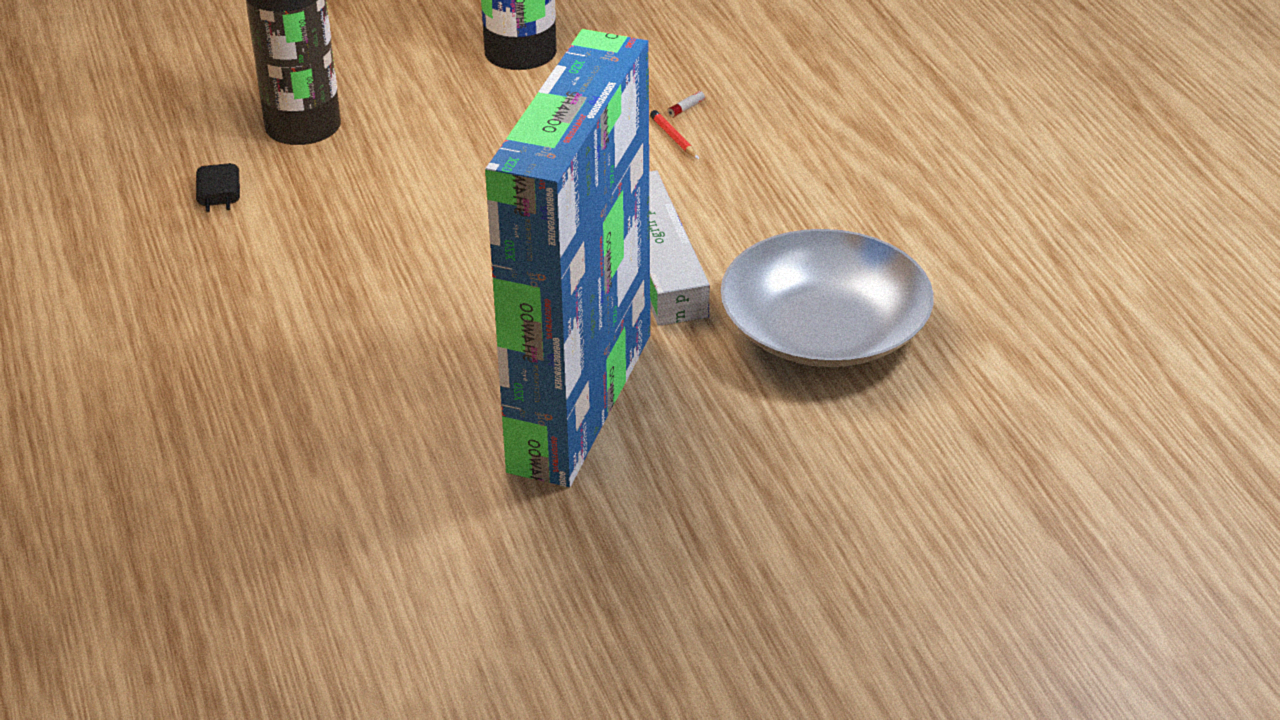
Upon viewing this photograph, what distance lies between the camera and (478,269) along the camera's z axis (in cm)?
185.8

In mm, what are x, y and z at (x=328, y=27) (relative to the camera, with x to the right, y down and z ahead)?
(-300, -320, 1968)

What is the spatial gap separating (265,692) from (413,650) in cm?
11.1

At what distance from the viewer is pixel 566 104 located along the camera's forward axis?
1.52 meters

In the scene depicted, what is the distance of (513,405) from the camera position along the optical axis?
1.60 m

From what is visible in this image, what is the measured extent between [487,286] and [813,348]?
0.30 m

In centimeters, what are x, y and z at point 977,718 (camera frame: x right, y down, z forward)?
(24.0, 25.5, 145.2)

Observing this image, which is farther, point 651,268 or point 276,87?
point 276,87

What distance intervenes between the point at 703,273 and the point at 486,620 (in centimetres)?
41.3

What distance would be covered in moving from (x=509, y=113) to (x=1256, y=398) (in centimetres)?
78.4

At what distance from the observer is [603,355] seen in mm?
1651

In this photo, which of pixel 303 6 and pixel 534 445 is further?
pixel 303 6

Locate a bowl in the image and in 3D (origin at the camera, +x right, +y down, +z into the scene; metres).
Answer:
(827, 296), at (0.167, -0.056, 1.817)

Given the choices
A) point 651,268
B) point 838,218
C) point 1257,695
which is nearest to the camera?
point 1257,695

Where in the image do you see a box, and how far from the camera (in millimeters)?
(571,253), 1512 millimeters

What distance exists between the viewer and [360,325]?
179.7 centimetres

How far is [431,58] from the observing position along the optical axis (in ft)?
7.01

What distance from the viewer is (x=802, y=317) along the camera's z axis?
5.887ft

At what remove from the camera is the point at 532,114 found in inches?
59.51
